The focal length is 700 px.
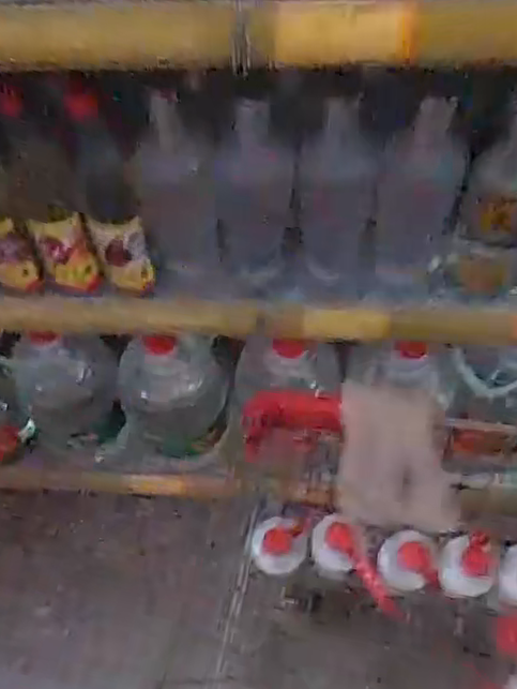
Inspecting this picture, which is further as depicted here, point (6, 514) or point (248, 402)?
point (6, 514)

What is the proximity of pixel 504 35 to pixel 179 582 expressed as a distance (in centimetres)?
99.4

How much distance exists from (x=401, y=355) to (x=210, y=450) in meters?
0.318

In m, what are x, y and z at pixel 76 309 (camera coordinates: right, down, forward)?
(-0.208, -0.040, 0.799)

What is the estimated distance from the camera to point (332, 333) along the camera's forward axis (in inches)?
32.39

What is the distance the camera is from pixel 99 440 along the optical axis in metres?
1.020

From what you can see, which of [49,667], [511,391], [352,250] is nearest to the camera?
[352,250]

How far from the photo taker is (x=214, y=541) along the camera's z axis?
122.4cm

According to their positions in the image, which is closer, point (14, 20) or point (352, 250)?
point (14, 20)

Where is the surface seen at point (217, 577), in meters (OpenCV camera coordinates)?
(-0.071, 0.404, 1.203)

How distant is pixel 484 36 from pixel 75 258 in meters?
0.430

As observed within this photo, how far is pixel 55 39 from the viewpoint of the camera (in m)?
0.483

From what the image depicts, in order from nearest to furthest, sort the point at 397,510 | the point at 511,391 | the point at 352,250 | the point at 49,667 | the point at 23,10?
the point at 23,10
the point at 397,510
the point at 352,250
the point at 511,391
the point at 49,667

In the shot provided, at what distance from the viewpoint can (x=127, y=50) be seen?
49.1cm

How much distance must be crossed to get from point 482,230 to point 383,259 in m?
0.101

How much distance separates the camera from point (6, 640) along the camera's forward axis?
1.114m

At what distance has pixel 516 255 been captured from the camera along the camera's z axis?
2.408 ft

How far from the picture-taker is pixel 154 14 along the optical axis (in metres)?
0.475

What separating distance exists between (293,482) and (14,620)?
0.700 meters

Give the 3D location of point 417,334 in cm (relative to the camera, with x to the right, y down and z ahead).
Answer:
(18.3, -1.0, 81.4)

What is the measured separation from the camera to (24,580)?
1146 mm

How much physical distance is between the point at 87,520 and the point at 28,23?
907mm

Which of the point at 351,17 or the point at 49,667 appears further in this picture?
the point at 49,667
